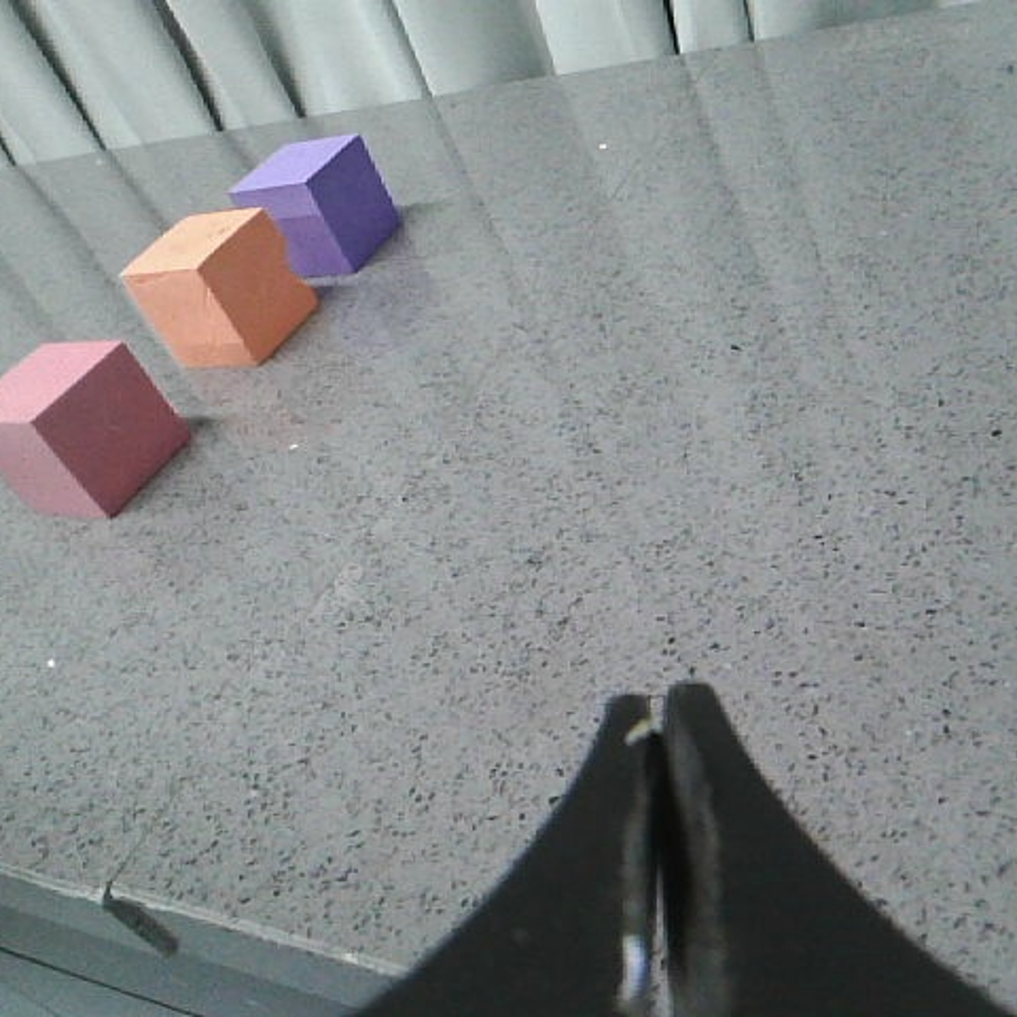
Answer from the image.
Operator: Suppose a coordinate system puts the purple cube @ column 320, row 191 at a lower x than the pink cube @ column 81, row 429. Toward which image side, right or left, does x increase?
Options: right | left
Robot: left
Operator: Trimming a strip off just one side edge, which side, left or right, would you crop to cut out the purple cube @ column 320, row 191 but keep the pink cube @ column 81, row 429?
Options: right | left
Robot: right
Operator: Seen through the front of a slide of this image, which side holds the orange cube @ column 212, row 284, left or right?
Options: right | left
Robot: left
